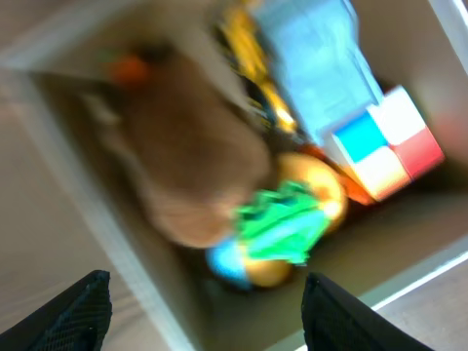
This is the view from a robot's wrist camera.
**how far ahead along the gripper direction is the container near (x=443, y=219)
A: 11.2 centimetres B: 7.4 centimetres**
B: 7.4 centimetres

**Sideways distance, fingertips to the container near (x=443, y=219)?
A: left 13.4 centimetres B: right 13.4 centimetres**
B: right 13.4 centimetres

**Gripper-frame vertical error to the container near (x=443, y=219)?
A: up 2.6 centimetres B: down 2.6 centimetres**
B: down 2.6 centimetres

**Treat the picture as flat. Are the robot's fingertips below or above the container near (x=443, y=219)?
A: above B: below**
B: below

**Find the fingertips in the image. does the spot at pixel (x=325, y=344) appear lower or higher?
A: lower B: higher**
A: lower

